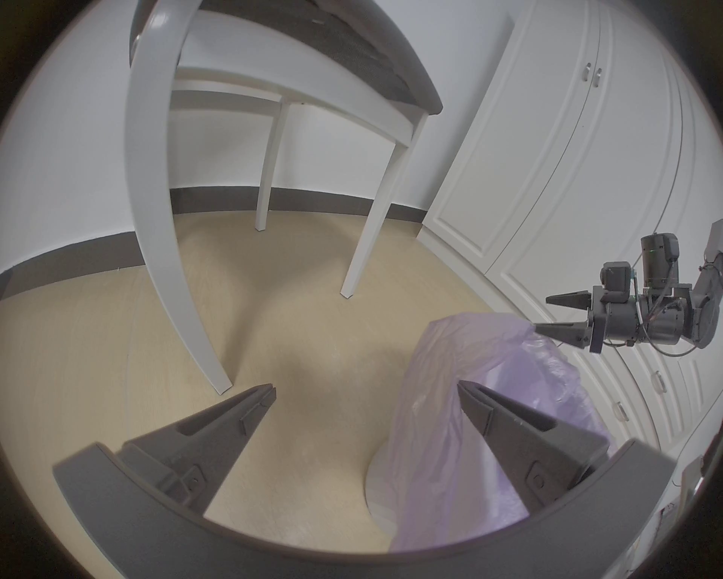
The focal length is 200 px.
Prompt: Which is at a greater distance from the camera, the surface at [319, 200] or the surface at [408, 231]? Tell me briefly.
Response: My answer is the surface at [408, 231].

Prompt: What's the range from the camera to the surface at [284, 201]? Tell me briefly.
Response: 70 cm.

Prompt: camera to the surface at [261, 166] distance pls
Tell me briefly.
Response: That's 56 cm.

Prompt: So how far away from us is the surface at [459, 169] in this picture? Tell me briefly.
Response: Roughly 70 cm from the viewpoint.

Prompt: Give me the depth of the surface at [244, 358]. Tell me briefly.
Response: Around 29 cm.

